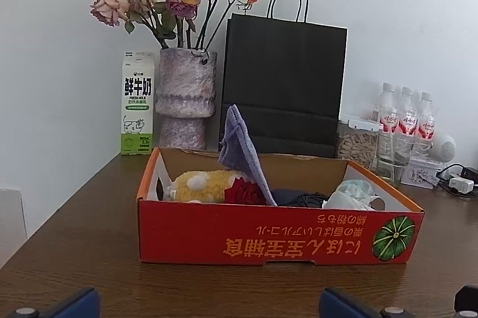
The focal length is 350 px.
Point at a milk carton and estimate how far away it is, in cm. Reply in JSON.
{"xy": [137, 103], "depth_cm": 72.4}
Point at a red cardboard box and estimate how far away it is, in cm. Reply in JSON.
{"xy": [175, 232], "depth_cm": 33.8}
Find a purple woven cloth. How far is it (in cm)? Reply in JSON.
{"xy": [239, 155], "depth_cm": 41.3}
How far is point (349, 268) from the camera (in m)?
0.365
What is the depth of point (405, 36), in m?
0.709
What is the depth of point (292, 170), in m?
0.559
